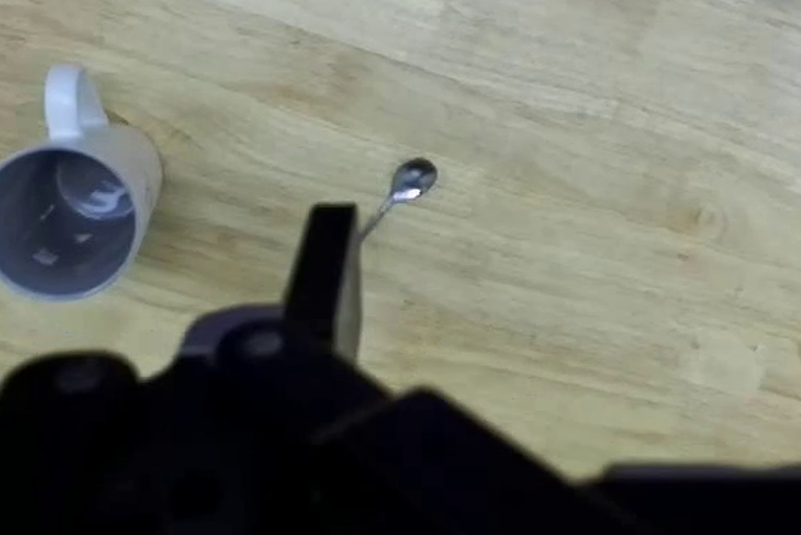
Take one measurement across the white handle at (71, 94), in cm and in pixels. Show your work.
True size: about 3.9 cm
Edges: (67, 65), (79, 137)
Size in pixels = sqrt((79 - 67)^2 + (137 - 65)^2) = 73 px
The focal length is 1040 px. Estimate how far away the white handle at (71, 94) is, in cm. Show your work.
Distance = focal length * true size / size in pixels = 1040 * 3.9 / 73 = 55.6 cm
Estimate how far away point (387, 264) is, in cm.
69.0
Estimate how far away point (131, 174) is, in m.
0.557
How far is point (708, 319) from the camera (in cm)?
72.1
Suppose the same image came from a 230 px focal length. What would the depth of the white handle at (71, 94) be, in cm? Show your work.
Distance = focal length * true size / size in pixels = 230 * 3.9 / 73 = 12.3 cm
